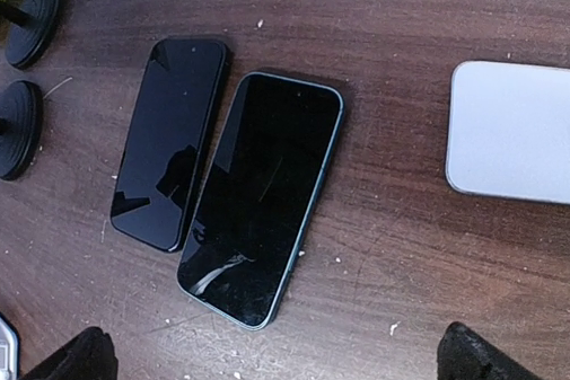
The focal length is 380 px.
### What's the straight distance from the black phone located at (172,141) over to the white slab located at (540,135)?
22.3 cm.

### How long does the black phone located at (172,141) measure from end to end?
14.8 cm.

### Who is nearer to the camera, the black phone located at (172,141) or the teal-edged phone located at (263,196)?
The teal-edged phone.

